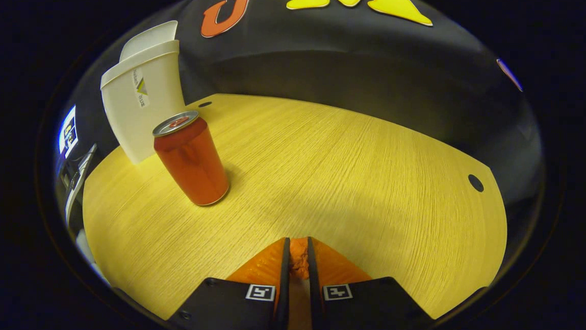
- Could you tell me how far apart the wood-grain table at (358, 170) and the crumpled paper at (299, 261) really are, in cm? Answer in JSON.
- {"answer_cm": 16.7}
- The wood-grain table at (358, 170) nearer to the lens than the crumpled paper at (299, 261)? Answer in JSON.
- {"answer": false}
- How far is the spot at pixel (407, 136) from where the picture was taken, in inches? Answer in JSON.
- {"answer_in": 12.1}
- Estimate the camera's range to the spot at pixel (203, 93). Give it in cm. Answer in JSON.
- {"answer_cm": 57.2}
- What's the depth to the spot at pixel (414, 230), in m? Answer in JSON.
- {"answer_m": 0.139}
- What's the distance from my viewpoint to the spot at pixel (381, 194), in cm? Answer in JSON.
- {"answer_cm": 18.5}
